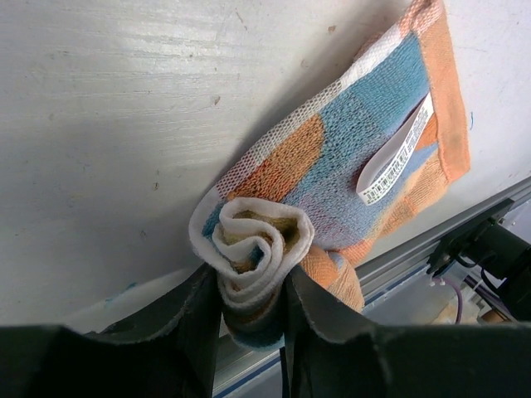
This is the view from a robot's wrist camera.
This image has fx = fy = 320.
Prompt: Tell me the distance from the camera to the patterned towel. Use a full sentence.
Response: From the viewpoint of this photo, the patterned towel is 0.131 m away.

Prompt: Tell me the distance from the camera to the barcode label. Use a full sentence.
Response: From the viewpoint of this photo, the barcode label is 0.136 m away.

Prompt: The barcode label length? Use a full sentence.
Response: At full length, the barcode label measures close to 0.051 m.

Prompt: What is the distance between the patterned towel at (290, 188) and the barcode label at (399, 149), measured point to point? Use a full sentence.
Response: In the real scene, the patterned towel at (290, 188) and the barcode label at (399, 149) are separated by 0.049 m, point to point.

